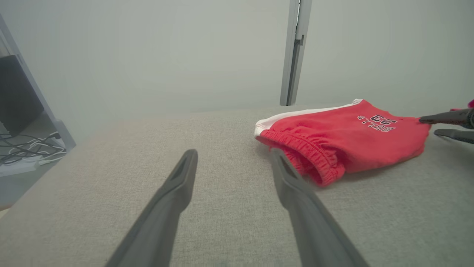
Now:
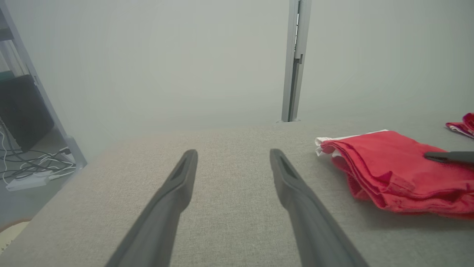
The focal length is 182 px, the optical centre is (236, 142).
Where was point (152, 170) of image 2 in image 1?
[142, 153]
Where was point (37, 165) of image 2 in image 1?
[26, 150]
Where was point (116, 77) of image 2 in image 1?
[104, 56]
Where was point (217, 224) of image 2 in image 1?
[211, 210]
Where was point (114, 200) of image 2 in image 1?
[100, 185]
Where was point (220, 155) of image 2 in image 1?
[216, 138]
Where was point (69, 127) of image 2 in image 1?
[56, 110]
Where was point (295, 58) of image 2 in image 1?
[296, 39]
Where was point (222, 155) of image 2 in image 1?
[218, 138]
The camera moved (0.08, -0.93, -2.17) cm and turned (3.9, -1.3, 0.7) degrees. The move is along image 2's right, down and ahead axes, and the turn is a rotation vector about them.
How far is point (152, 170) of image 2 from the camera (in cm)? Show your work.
In image 1: (142, 153)
Lens distortion: small
With the camera's turn undone = (142, 153) rotated by (-3.9, 1.3, -0.7) degrees = (147, 166)
Shift in x = 147 - 152 = -5 px, too small to triangulate
Depth ~ 32.3 cm
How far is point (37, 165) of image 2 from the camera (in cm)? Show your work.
In image 1: (26, 150)
Lens distortion: too large to triangulate
Depth ~ 103.9 cm
